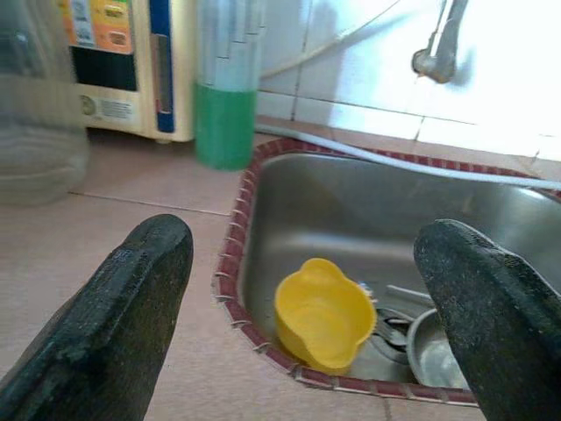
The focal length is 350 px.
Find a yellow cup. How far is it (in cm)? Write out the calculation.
Position in the image: (323, 313)
Edges: (277, 285), (363, 343)
Apparent size = sqrt((363 - 277)**2 + (343 - 285)**2) = 104 px
Actual size ~ 10.5 cm
Depth = focal length * actual size / apparent size = 350 * 10.5 / 104 = 35.3 cm
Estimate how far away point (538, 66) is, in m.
0.481
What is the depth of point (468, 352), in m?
0.077
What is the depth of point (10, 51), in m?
0.225
